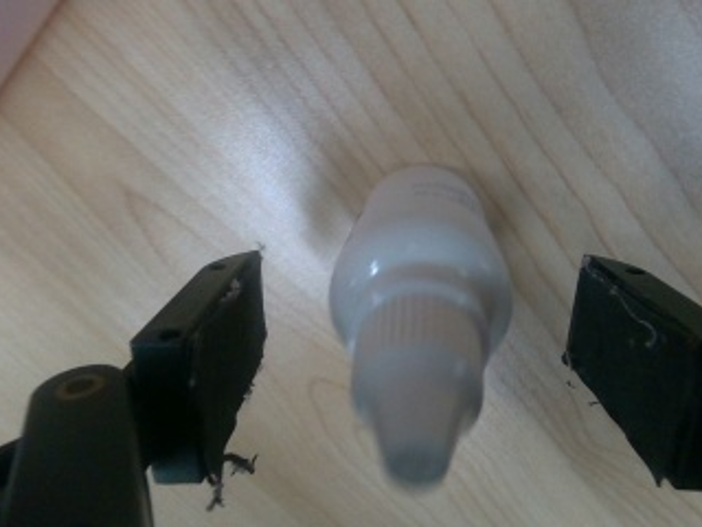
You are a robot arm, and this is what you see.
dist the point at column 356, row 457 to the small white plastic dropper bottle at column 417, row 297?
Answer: About 10.9 cm.
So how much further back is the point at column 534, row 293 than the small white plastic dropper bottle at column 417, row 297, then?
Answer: About 6.0 cm.
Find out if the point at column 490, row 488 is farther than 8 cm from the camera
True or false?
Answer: True.
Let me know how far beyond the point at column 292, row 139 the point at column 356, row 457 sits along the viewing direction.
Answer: About 3.7 cm.
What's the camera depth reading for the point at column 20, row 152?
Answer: About 13.4 cm.
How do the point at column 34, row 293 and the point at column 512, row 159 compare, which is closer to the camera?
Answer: The point at column 512, row 159.
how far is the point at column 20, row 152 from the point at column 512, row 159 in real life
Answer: About 13.2 cm.
